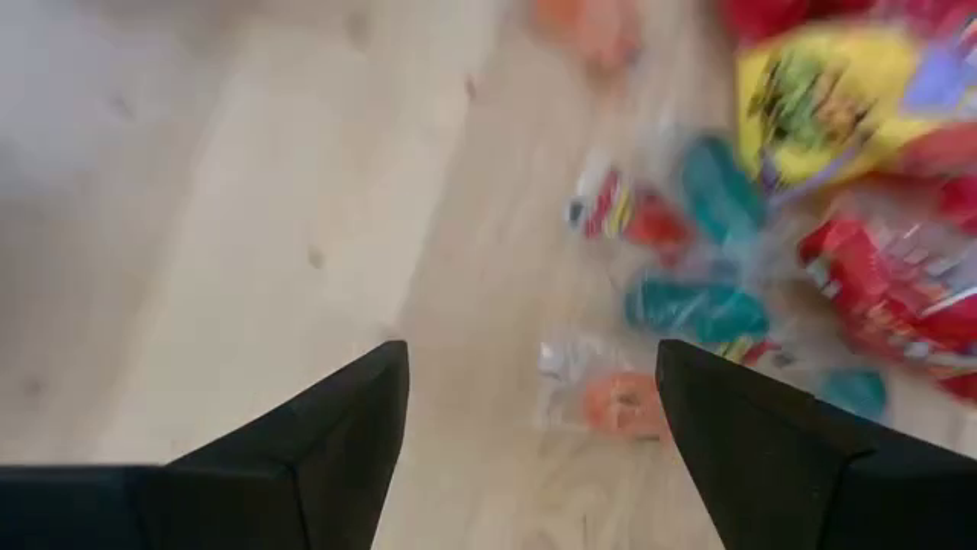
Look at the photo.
**How much does the teal sweet seen at (707, 312) measure along its longest side in m?**
0.046m

**Ignore everything else; how wide is the teal sweet seen at (707, 312) in m?**
0.018m

**please estimate depth for the teal sweet seen at (707, 312)
I need it in m.**
0.162m

